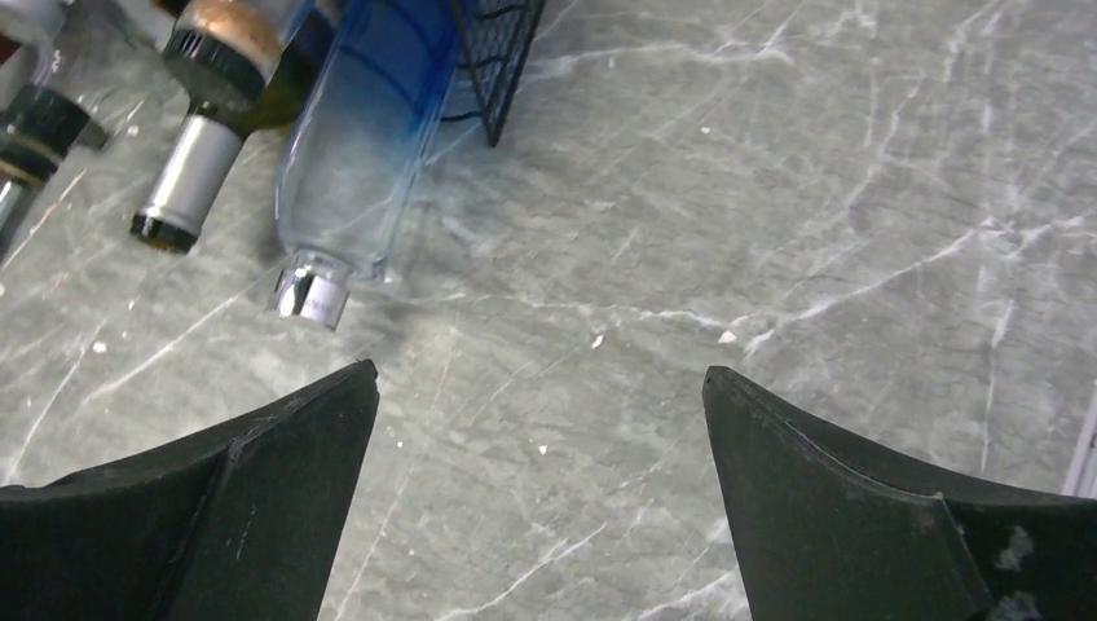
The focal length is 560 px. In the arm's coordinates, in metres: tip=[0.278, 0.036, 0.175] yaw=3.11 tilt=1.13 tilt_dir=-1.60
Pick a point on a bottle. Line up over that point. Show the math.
Bottle: at (352, 158)
Going straight down, the gripper lands at: (553, 420)
Offset right in the picture: about -0.095 m
Offset up in the picture: about 0.119 m
Picture right, in the arm's axes = (cos(yaw), sin(yaw)) = (cos(3.11), sin(3.11)) = (-1.000, 0.032)
Picture up, in the arm's axes = (-sin(yaw), cos(yaw)) = (-0.032, -1.000)
Move = offset right * picture right + offset up * picture up = -0.095 * (-1.000, 0.032) + 0.119 * (-0.032, -1.000) = (0.091, -0.122) m
Target = tip + move = (0.278, 0.036) + (0.091, -0.122) = (0.369, -0.086) m
Distance to move = sqrt(0.091^2 + (-0.122)^2) = 0.152 m
Lined up already (within 0.02 m)? 0.152 >= 0.02, so no
